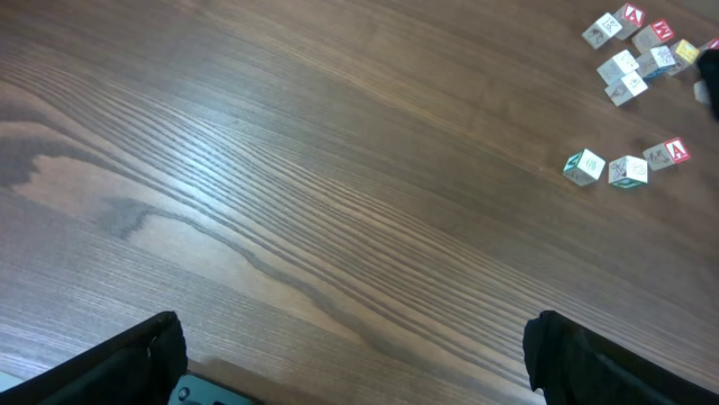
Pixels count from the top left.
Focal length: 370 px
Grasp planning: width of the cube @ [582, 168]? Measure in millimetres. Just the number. 38
